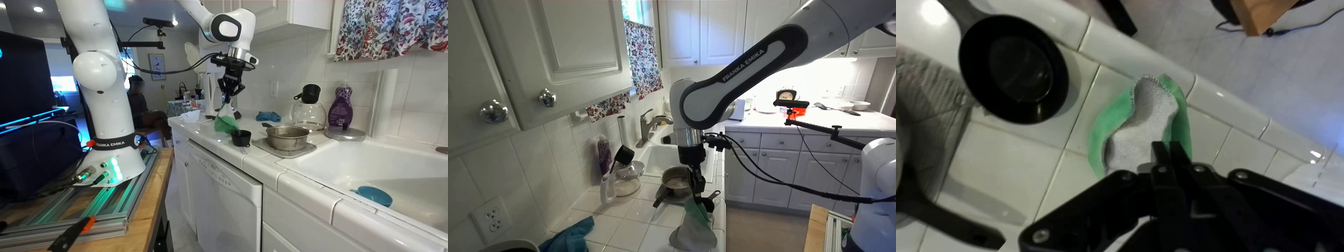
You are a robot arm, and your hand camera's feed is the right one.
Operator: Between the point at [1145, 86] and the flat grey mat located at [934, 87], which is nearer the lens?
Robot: The point at [1145, 86] is the nearer one.
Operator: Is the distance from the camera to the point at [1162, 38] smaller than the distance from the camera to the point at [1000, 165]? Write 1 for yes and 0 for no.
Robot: 0
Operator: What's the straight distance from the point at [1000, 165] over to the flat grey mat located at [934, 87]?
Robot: Just about 10.8 cm.
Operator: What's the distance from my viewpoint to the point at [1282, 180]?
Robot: Maybe 45.6 cm.
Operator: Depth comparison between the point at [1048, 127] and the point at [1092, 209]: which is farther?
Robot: The more distant is the point at [1048, 127].
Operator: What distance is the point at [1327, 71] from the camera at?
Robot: Close to 166.9 cm.
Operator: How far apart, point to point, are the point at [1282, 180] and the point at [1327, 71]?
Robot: Roughly 166.8 cm.
